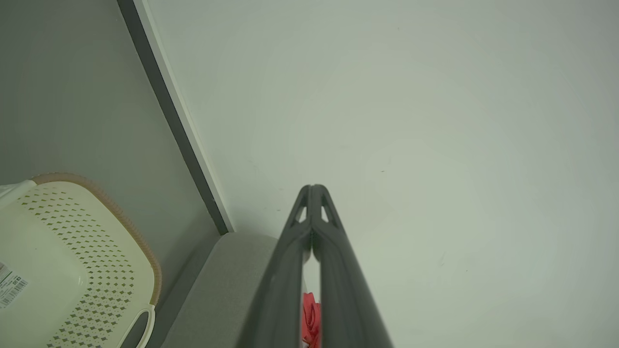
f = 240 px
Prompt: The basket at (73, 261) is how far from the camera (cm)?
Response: 37.5 cm

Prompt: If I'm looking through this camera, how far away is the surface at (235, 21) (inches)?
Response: 19.0 in

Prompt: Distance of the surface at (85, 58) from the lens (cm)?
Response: 41.8 cm

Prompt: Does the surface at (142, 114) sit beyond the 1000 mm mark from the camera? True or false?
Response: false

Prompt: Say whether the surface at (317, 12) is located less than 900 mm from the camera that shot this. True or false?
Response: true

